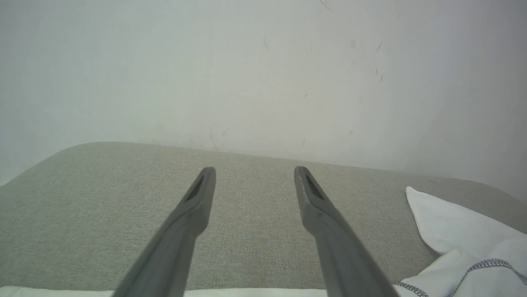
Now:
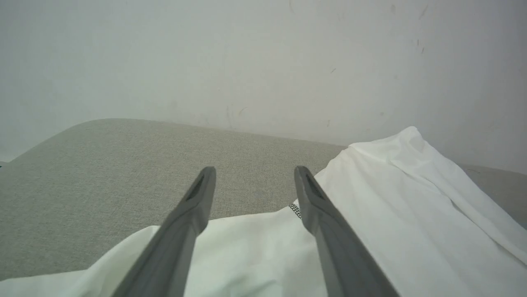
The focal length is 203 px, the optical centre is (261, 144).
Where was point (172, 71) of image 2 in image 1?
[159, 96]
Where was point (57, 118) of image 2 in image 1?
[43, 141]
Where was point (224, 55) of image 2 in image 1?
[207, 82]
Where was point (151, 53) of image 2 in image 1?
[139, 81]
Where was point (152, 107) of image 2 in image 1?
[138, 130]
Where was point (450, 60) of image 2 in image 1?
[406, 85]
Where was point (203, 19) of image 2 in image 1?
[187, 51]
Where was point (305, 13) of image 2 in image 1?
[278, 47]
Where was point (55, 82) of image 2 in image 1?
[43, 106]
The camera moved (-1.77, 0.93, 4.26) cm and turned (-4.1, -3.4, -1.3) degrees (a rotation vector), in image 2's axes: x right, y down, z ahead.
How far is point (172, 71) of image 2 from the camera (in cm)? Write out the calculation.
Match in image 1: (159, 96)
Lens distortion: small
With the camera's turn undone = (159, 96) rotated by (4.1, 3.4, 1.3) degrees = (173, 80)
Disparity in y = 80 - 71 = 9 px, too small to triangulate
Estimated depth ≈ 48.7 cm
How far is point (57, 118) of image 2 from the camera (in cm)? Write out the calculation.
Match in image 1: (43, 141)
Lens distortion: too large to triangulate
Estimated depth ≈ 57.5 cm
